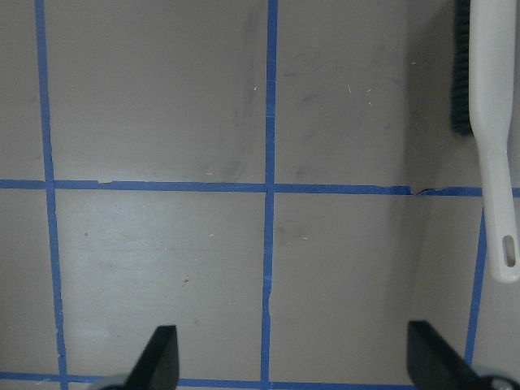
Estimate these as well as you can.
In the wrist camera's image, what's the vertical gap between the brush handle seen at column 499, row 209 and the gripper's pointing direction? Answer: up by 0.028 m
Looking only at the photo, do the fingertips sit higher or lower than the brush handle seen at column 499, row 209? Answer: lower
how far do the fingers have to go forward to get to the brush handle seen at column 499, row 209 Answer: 0.182 m
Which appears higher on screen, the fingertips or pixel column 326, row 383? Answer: the fingertips
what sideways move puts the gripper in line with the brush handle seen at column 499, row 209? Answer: right by 0.199 m
